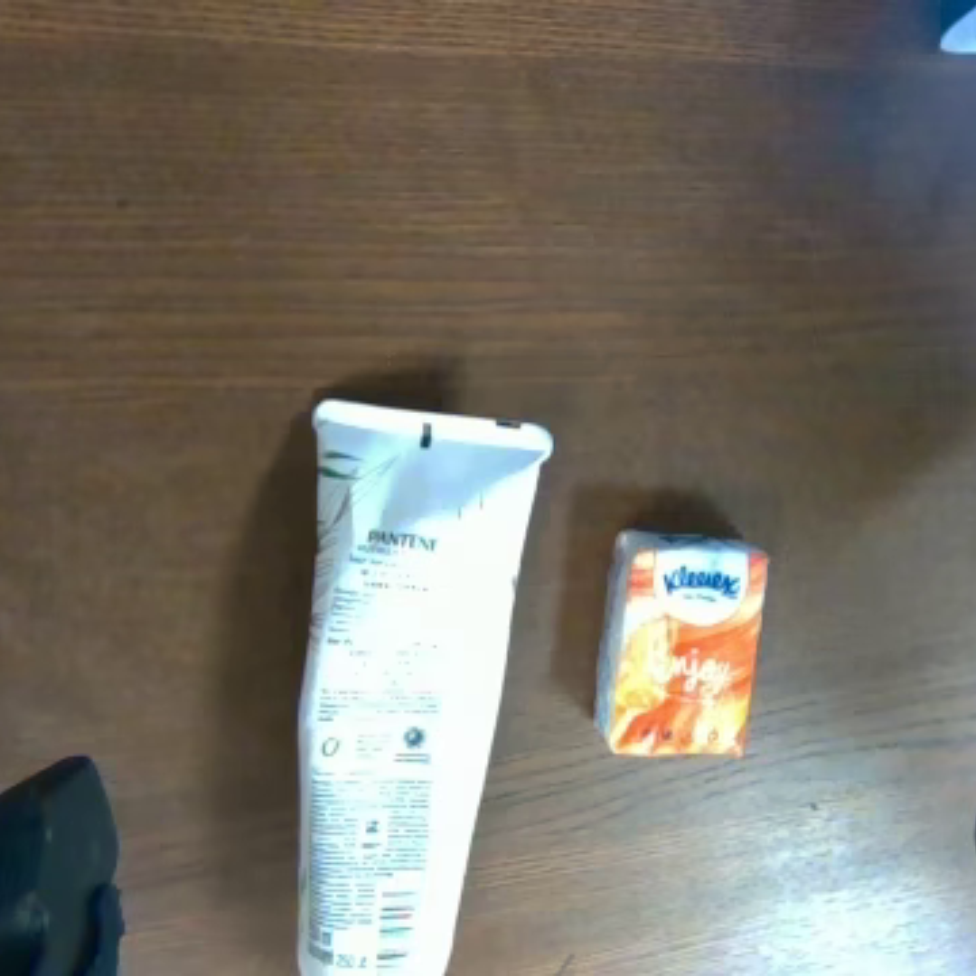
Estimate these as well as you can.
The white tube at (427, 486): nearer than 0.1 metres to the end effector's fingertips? no
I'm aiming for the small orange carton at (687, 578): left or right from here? right
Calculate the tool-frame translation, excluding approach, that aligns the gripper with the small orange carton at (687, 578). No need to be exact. right 0.05 metres, then down 0.09 metres
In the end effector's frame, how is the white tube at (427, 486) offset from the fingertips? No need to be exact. left 0.04 metres, then down 0.04 metres, then forward 0.17 metres
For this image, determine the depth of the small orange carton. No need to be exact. 0.30 metres
